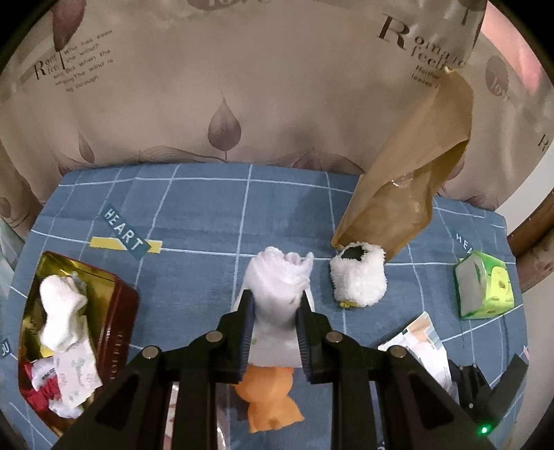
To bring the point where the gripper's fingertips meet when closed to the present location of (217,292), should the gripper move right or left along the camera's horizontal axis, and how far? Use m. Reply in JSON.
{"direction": "left", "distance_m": 0.061}

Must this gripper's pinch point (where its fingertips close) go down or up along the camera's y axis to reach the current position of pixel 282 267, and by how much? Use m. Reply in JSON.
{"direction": "up", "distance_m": 0.020}

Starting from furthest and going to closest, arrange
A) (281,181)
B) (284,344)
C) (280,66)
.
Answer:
(281,181) → (280,66) → (284,344)

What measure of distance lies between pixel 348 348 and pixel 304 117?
29.3 cm

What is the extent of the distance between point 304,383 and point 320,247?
0.541 feet

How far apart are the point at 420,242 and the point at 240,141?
33.2cm

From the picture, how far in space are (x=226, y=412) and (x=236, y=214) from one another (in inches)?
9.45

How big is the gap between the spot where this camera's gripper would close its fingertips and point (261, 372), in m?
0.079

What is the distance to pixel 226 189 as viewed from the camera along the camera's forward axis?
30.1cm

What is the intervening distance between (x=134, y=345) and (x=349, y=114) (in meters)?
0.406

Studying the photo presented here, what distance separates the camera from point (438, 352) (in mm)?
170

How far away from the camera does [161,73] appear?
0.622 feet

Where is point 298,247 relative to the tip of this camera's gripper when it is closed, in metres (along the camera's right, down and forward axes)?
(0.032, -0.024, 0.133)

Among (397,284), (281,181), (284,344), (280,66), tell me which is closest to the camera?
(284,344)

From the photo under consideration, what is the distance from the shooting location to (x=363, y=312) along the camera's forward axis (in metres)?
0.225

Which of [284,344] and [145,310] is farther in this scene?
[145,310]

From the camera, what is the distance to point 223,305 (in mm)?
217

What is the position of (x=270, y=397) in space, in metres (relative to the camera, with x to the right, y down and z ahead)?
(-0.002, 0.131, 0.140)

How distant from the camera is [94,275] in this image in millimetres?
171

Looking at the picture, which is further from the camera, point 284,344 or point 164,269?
point 164,269

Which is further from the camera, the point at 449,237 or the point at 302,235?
the point at 449,237

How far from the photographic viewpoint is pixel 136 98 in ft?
0.702

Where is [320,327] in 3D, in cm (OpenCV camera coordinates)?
(2.0, 3.8, 8.3)

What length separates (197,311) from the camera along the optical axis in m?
0.211

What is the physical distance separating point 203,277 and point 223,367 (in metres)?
0.179

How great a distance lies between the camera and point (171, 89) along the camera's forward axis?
21.6 cm

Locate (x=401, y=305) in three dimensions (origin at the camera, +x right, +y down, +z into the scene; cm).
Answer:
(16.6, 8.7, 23.0)
